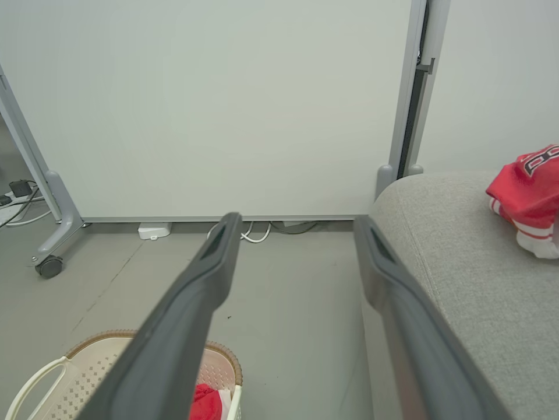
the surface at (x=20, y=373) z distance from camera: 0.589 m
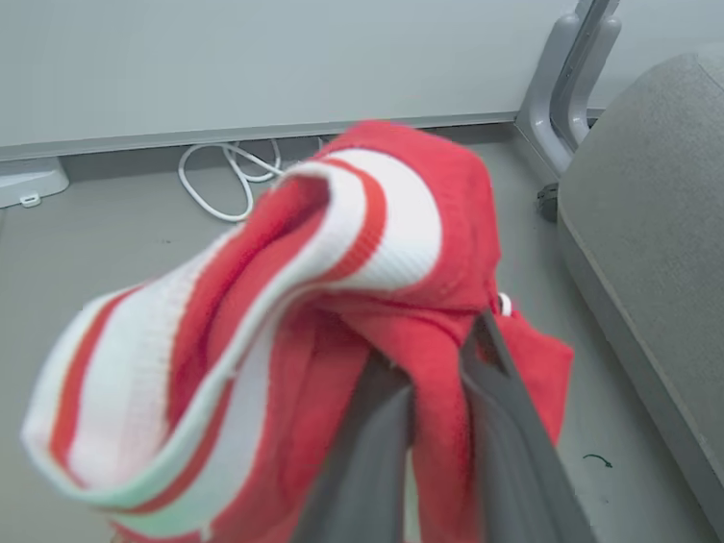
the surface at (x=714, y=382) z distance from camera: 0.356 m
